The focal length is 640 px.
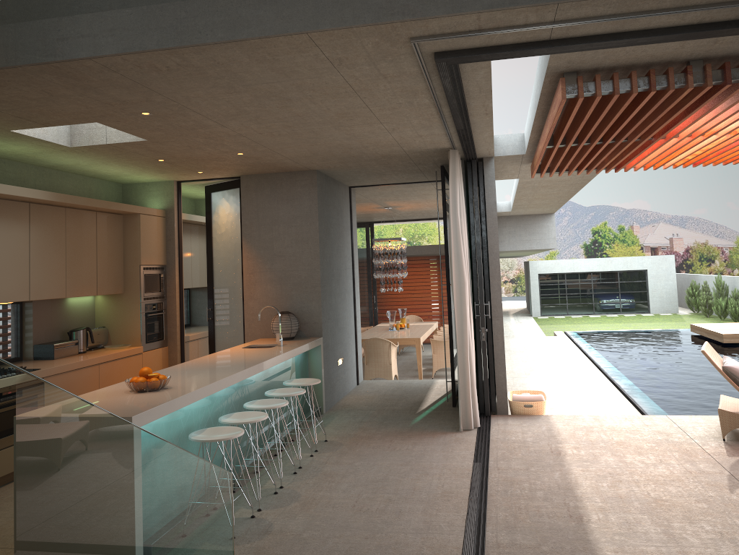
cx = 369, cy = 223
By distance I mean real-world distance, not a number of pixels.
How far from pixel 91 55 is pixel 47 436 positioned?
9.64 ft

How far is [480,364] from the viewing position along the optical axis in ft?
24.0

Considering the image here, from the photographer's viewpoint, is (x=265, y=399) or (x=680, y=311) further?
(x=680, y=311)

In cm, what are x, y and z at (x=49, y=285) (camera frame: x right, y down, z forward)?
(-320, 61, 638)

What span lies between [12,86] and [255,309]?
4.42 m

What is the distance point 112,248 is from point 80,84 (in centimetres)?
376

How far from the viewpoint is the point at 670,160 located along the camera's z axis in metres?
7.09

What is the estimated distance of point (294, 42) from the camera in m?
3.49

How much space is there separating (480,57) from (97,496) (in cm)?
313

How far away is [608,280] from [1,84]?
30.9 metres

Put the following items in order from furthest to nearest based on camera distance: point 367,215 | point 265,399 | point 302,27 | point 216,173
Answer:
point 367,215, point 216,173, point 265,399, point 302,27

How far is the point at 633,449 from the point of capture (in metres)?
5.74

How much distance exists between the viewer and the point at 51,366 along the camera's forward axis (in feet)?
20.1

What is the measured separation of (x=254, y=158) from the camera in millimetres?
6954

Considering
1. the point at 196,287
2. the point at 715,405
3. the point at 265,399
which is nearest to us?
the point at 265,399

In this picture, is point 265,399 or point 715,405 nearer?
point 265,399

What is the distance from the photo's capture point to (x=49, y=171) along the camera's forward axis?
704 centimetres

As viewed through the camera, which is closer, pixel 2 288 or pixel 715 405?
pixel 2 288

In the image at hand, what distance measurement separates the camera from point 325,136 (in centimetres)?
595

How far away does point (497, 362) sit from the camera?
7.32 metres

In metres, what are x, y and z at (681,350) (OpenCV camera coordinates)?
(6.70, 2.72, 13.69)

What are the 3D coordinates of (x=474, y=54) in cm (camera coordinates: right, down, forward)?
(61, -98, 370)

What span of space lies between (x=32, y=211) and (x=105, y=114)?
1.98 m
